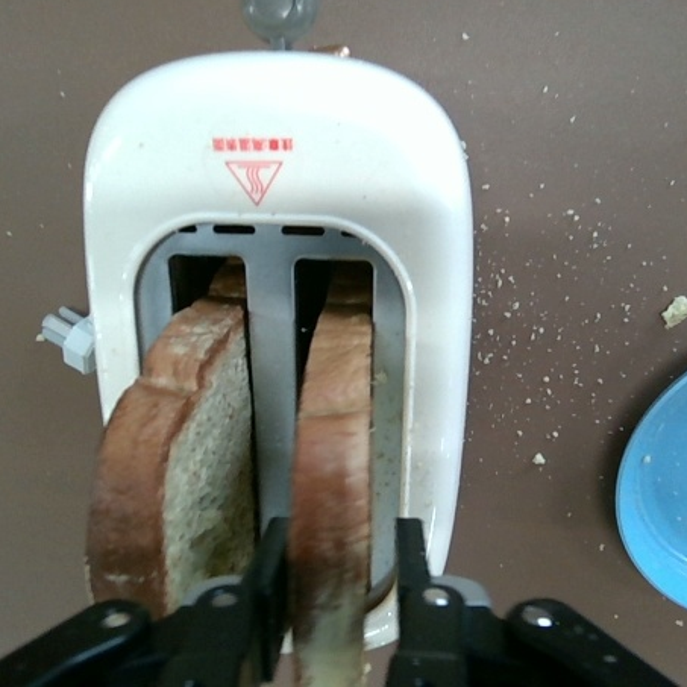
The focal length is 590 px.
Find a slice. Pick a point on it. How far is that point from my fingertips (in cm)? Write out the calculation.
Where the fingertips would meet: at (344, 551), depth ≈ 16.4 cm
Slice: at (334, 414), depth ≈ 14.3 cm
Forward = object depth - fingertip depth = 14.3 - 16.4 = -2.1 cm
Right of the fingertips ≈ -0.1 cm
Down from the fingertips ≈ -4.2 cm
Straight-line distance = sqrt(forward^2 + right^2 + down^2) = sqrt((-2.1)^2 + (-0.1)^2 + (-4.2)^2) = 4.7 cm
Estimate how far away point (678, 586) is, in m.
0.376
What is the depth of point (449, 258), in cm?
18.5
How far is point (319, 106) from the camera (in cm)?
16.9
